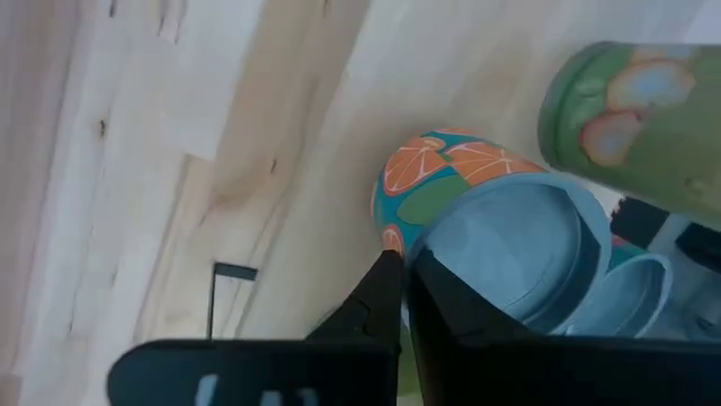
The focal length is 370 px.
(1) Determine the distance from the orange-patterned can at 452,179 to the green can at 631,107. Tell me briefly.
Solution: Looks like 3.6 inches.
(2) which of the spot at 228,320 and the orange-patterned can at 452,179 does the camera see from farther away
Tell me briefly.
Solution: The spot at 228,320 is deeper.
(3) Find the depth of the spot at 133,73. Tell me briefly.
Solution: Somewhere near 9.5 inches.
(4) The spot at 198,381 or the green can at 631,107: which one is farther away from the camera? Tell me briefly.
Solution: Probably the green can at 631,107.
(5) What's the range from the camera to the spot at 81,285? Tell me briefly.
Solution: Estimated at 11.3 inches.
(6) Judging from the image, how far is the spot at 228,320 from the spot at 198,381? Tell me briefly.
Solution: They're about 13.6 inches apart.
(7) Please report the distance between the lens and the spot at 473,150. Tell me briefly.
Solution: It's 4.9 inches away.
